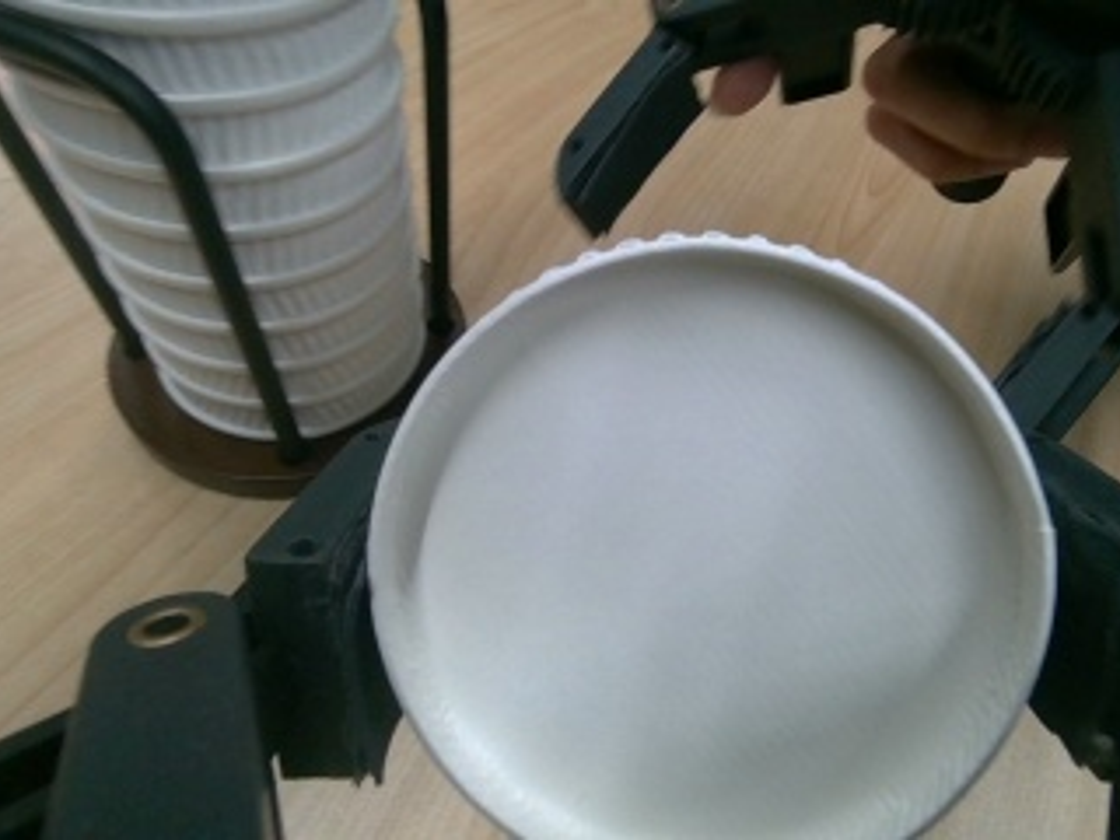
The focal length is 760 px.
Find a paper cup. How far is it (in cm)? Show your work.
Pixel: (712, 579)
Endpoints: (369, 539), (1051, 539)
Size in the image = 1051 - 369 = 682 px
Physical size ≈ 6.3 cm
Depth = focal length * physical size / size in the image = 760 * 6.3 / 682 = 7.0 cm
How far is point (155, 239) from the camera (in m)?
0.16
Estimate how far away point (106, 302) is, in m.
0.21
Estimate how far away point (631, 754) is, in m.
0.08
